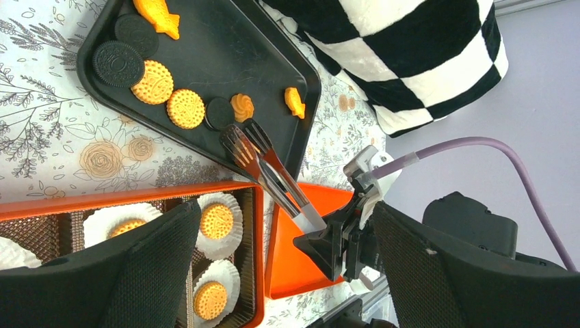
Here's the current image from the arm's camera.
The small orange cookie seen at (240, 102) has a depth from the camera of 42.3 centimetres.
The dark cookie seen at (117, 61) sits 25.5 centimetres from the gripper's fingertips.
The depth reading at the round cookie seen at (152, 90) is 32.6 centimetres.
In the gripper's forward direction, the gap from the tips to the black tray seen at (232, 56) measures 31.2 centimetres.
